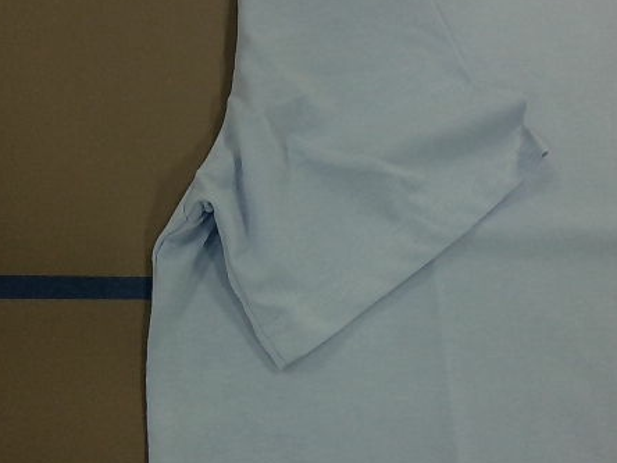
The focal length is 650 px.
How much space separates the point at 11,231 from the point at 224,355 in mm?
106

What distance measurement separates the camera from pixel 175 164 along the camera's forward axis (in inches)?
11.85

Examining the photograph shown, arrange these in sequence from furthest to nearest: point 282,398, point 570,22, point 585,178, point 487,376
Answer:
point 570,22, point 585,178, point 487,376, point 282,398

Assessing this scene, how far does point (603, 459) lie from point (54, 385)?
0.856 feet

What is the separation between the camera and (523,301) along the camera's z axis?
1.083 feet

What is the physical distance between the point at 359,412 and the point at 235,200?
11.1 cm

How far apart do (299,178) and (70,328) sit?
126 millimetres

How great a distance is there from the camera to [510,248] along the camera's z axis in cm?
33.5

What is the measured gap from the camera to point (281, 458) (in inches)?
11.00

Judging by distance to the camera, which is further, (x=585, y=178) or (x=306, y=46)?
(x=585, y=178)

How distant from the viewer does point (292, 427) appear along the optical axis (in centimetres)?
28.4

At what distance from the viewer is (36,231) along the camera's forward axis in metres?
0.28

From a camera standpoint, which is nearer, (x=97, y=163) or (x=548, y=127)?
(x=97, y=163)

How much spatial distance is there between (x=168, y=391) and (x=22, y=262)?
0.274 feet

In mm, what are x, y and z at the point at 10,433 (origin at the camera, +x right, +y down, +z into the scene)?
(-120, 82, 255)

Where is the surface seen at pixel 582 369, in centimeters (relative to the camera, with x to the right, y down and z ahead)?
(13.7, 6.9, 33.1)

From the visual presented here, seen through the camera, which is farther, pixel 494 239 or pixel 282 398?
pixel 494 239

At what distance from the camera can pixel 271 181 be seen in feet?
1.00

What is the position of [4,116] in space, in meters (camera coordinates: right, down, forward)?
(-0.136, -0.052, 0.283)

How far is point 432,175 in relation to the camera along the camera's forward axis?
1.092 ft

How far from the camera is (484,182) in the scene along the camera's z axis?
34.0 cm

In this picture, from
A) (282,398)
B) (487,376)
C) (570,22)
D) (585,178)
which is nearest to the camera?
(282,398)

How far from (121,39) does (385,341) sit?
0.19 meters
